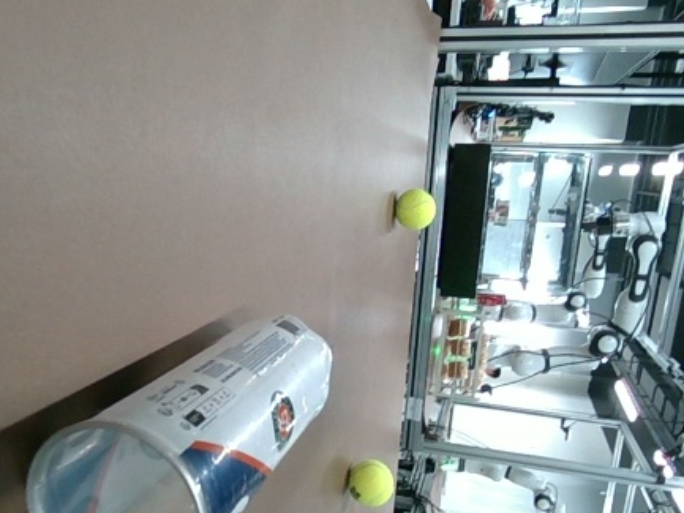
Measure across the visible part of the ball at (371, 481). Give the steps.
Real span: about 6.6 cm
Endpoints: (371, 460), (371, 505)
Apparent span = 505 - 460 = 45 px
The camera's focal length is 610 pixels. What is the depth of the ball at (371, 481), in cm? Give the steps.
Distance = focal length * real span / apparent span = 610 * 6.6 / 45 = 89.5 cm
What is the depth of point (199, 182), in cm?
34.3
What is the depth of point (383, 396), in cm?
114.6
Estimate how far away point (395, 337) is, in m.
1.226
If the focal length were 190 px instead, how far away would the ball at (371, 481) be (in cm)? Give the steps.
Distance = focal length * real span / apparent span = 190 * 6.6 / 45 = 27.9 cm
